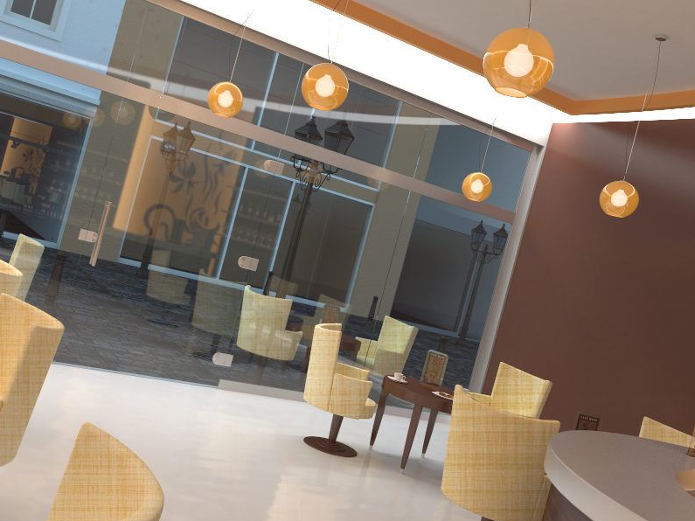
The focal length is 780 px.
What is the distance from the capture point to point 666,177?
25.6 feet

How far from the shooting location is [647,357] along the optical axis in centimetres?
753

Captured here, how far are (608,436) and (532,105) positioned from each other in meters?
5.86

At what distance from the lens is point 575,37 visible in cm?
682

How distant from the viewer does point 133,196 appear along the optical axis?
7110 mm

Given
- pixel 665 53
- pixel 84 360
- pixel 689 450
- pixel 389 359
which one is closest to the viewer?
pixel 689 450

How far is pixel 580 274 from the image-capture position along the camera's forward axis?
8.49m

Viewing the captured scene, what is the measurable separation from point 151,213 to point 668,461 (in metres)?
5.05

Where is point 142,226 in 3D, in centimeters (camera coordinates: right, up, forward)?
(-192, 31, 720)

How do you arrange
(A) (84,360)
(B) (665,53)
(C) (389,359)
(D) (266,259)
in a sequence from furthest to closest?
(C) (389,359)
(D) (266,259)
(A) (84,360)
(B) (665,53)

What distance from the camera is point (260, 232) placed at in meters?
7.79

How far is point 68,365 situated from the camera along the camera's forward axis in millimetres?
7038

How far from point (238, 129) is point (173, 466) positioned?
356 centimetres

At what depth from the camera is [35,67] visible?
653 cm

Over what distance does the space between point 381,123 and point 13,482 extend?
5.39 metres

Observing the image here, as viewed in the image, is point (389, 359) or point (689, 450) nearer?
point (689, 450)

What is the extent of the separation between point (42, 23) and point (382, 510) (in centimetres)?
485

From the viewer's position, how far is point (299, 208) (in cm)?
797

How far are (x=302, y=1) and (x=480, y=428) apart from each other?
4.55 m

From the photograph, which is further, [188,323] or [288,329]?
[288,329]

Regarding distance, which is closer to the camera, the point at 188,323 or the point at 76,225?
the point at 76,225

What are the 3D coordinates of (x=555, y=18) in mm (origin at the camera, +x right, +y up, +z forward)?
(1743, 2027, 6503)

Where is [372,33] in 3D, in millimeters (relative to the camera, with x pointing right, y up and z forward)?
(257, 2308, 7835)
